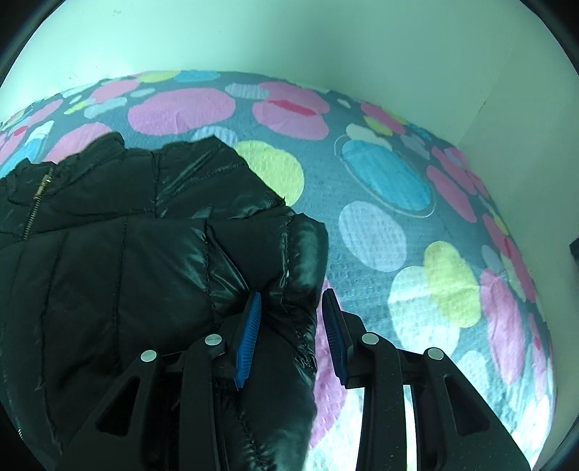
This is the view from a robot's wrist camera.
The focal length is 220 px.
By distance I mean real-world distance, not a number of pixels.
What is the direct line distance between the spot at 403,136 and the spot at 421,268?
They're about 362 mm apart.
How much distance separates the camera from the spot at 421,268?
Estimated at 189 mm.
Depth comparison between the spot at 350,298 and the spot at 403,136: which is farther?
The spot at 403,136 is the more distant one.
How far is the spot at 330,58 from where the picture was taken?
I'd say 385 mm.
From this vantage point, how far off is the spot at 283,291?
Close to 101 mm.
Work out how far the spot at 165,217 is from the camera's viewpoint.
That's 121 mm.
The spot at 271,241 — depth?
108 mm.
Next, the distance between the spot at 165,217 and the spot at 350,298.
They're about 136 mm apart.
